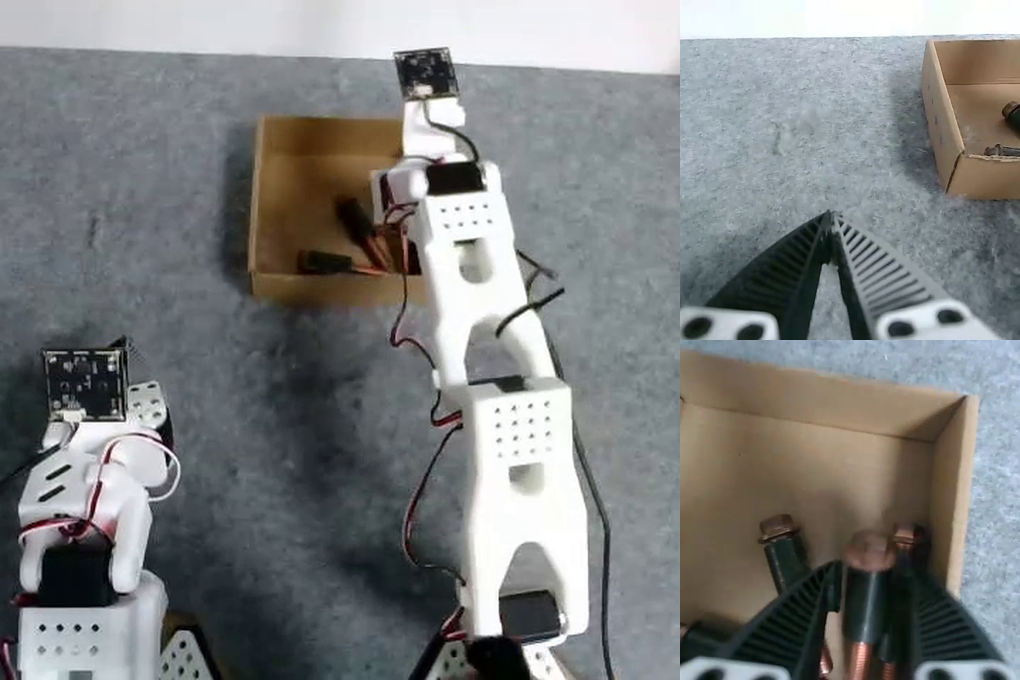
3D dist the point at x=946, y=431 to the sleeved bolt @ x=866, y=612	87 millimetres
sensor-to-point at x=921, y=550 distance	145 millimetres
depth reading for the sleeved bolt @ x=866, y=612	121 millimetres
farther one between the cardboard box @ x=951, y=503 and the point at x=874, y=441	the point at x=874, y=441
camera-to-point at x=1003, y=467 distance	165 millimetres
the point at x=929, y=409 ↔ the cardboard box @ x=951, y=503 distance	42 millimetres
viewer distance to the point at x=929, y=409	133 millimetres
